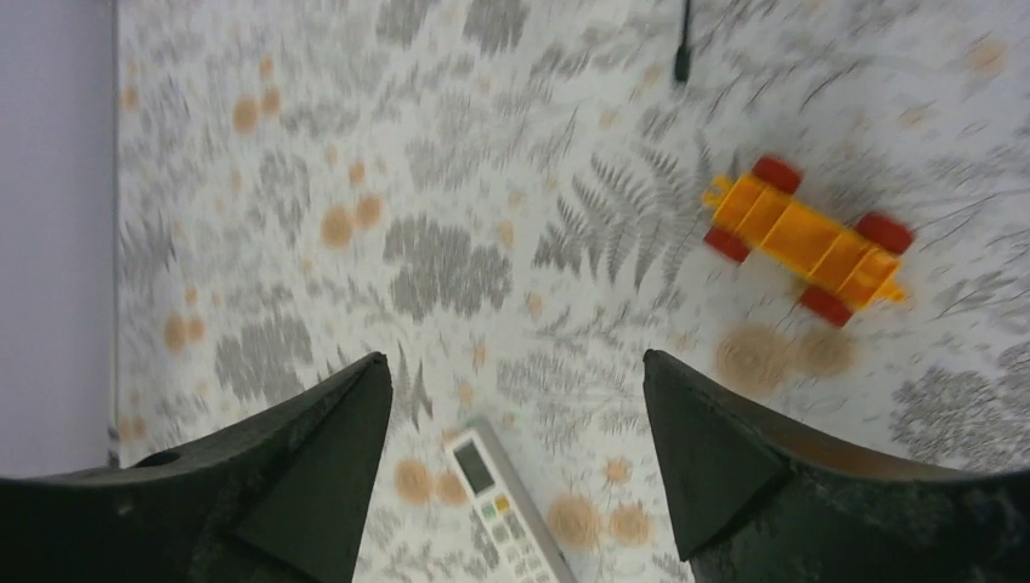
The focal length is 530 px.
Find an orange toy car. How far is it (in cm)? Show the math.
Location: (845, 260)
Endpoints: (715, 178), (904, 298)
Apparent size = √((904 − 715)² + (298 − 178)²) = 224 px
Actual size ≈ 12.1 cm
Distance = focal length × actual size ÷ apparent size = 530 × 12.1 ÷ 224 = 28.6 cm
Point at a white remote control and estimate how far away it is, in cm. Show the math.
Location: (513, 522)
Endpoints: (482, 524), (530, 498)
Apparent size = √((530 − 482)² + (524 − 498)²) = 55 px
Actual size ≈ 4.3 cm
Distance = focal length × actual size ÷ apparent size = 530 × 4.3 ÷ 55 = 41.4 cm
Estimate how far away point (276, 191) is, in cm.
52.3
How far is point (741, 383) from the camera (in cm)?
33.0
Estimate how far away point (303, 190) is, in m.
0.51
